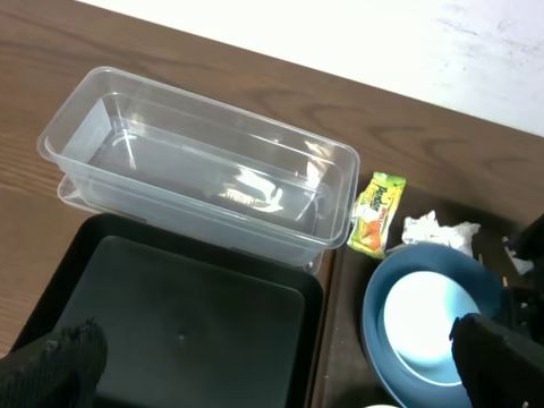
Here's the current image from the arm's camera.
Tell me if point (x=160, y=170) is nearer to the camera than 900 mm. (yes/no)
yes
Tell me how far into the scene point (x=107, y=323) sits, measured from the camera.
380 mm
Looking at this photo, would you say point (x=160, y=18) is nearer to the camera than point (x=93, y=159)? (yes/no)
no
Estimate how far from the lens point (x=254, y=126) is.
441 mm
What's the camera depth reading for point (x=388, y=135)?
587 mm
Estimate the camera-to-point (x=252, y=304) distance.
418 mm
